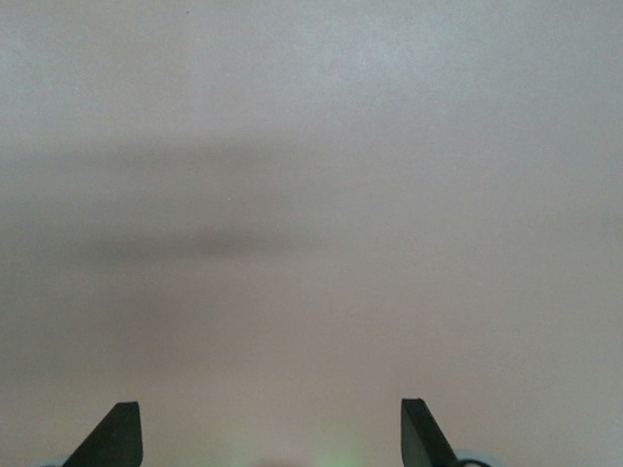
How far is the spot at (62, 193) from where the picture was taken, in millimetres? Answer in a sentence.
Measured from the camera, the spot at (62, 193) is 557 mm away.
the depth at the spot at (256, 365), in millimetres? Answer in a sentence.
Seen from the camera, the spot at (256, 365) lies at a depth of 637 mm.
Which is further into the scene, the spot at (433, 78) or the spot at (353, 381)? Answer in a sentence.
Of the spot at (433, 78) and the spot at (353, 381), the one with the larger depth is the spot at (353, 381).
